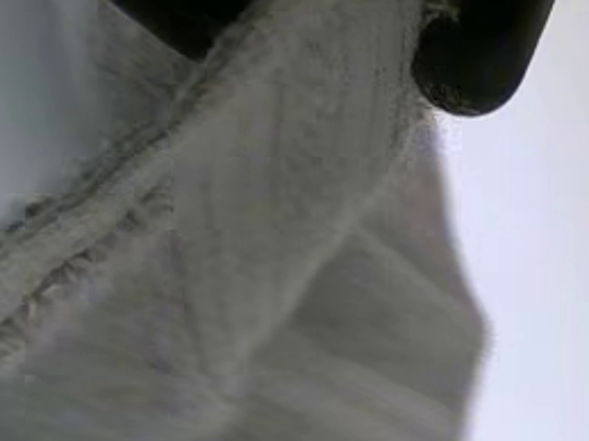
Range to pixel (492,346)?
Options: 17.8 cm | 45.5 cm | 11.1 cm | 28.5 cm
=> 45.5 cm
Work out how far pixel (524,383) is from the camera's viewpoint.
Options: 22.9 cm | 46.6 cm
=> 46.6 cm
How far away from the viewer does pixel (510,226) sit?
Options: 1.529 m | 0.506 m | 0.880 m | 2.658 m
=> 0.506 m
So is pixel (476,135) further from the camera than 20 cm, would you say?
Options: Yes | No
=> Yes
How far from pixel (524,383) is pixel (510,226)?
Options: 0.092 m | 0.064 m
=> 0.092 m
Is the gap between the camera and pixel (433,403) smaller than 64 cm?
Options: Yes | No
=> Yes
